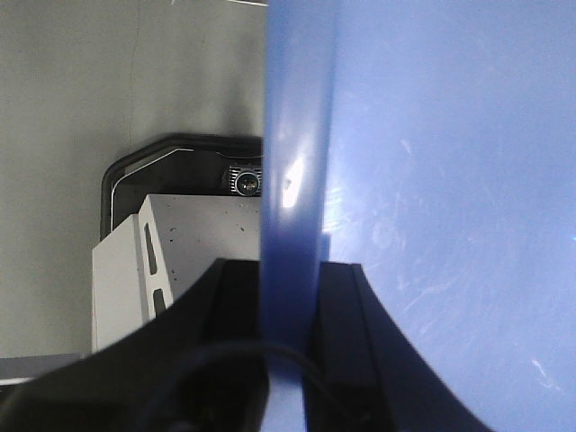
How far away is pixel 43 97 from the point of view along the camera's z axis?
927 millimetres

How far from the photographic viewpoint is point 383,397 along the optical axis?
2.65 inches

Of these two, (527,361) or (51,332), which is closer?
(527,361)

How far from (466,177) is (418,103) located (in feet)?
0.108

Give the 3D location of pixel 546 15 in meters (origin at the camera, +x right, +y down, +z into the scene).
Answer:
(0.107, -0.072, 0.178)

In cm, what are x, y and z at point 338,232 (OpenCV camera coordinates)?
(2.1, 1.2, 14.9)

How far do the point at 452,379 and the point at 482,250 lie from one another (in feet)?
0.283

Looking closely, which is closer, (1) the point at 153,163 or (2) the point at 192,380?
(2) the point at 192,380

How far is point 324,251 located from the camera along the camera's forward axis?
18.7 cm

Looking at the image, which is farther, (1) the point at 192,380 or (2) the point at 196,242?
(2) the point at 196,242

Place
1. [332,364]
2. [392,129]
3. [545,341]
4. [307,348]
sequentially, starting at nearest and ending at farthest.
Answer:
[332,364], [307,348], [392,129], [545,341]

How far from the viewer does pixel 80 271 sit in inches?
42.31

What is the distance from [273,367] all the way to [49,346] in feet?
4.009

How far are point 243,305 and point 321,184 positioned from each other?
0.030 metres

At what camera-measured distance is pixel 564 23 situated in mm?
177

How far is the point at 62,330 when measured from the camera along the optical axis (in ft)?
3.758

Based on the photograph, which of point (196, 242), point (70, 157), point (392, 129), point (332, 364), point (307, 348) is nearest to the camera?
point (332, 364)

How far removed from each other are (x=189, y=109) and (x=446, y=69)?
3.046 feet

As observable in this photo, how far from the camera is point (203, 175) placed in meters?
0.883

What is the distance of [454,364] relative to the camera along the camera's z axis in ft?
0.657

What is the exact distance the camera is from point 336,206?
0.162 meters

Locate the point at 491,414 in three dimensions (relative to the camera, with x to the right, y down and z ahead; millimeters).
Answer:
(104, 106, 218)

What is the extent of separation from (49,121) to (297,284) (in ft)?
3.258
